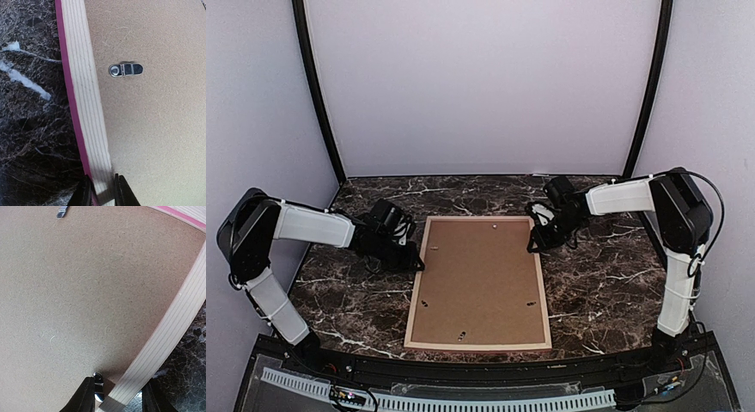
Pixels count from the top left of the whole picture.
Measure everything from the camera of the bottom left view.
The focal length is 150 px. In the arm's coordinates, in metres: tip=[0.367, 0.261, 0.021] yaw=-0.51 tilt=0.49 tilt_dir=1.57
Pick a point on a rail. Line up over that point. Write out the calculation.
Rail: at (186, 305)
Spot straight below the gripper: (119, 383)
Gap right in the picture ≈ 0.043 m
Gap up in the picture ≈ 0.055 m
Picture right, in the arm's axes = (cos(yaw), sin(yaw)) = (cos(-0.51), sin(-0.51)) = (0.873, -0.488)
Picture up, in the arm's axes = (-sin(yaw), cos(yaw)) = (0.488, 0.873)
Move = gap right * picture right + gap up * picture up = 0.043 * (0.873, -0.488) + 0.055 * (0.488, 0.873) = (0.064, 0.027) m
Goal = tip + move = (0.367, 0.261) + (0.064, 0.027) = (0.431, 0.288) m
Length of the move = sqrt(0.064^2 + 0.027^2) = 0.069 m
Lined up before moving (within 0.02 m)? 0.069 >= 0.02, so no
